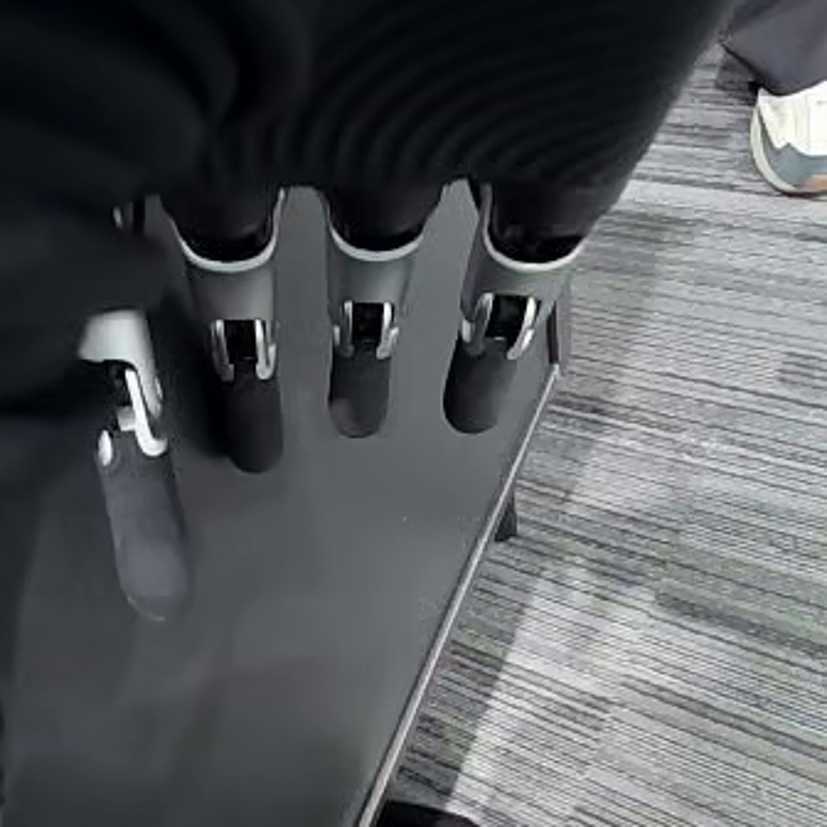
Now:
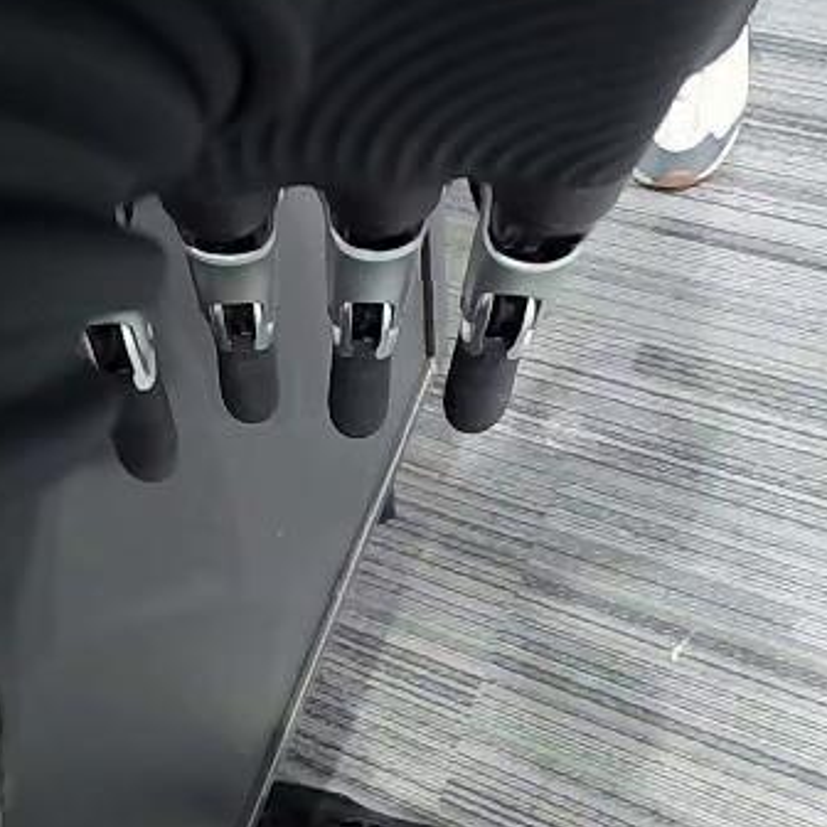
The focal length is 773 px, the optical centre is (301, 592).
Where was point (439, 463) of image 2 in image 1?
[563, 481]
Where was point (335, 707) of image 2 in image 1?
[454, 727]
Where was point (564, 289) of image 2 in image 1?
[698, 301]
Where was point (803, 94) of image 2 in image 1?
out of view
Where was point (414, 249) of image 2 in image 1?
on the gripper
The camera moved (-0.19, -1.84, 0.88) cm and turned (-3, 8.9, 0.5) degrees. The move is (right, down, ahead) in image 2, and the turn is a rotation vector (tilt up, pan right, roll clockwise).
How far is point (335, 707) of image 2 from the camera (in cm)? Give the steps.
In image 1: (454, 727)
Lens distortion: small
Without the rotation = (454, 727) rotated by (3, -8.9, -0.5) degrees = (332, 683)
Parallax in y = 683 − 707 = -24 px
Pixels from centre = 683 − 592 = 91 px
Depth = (focal length × move down − pixels from centre × move ahead) / parallax = (773 × (-1.84) − 91 × 0.88) / (-24) = (-1422.32 − 80.08) / (-24) = -1502.4 / (-24) = 62.6 cm
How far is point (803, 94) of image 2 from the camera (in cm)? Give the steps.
In image 1: out of view, so can't triangulate
Depth ≈ 66.2 cm
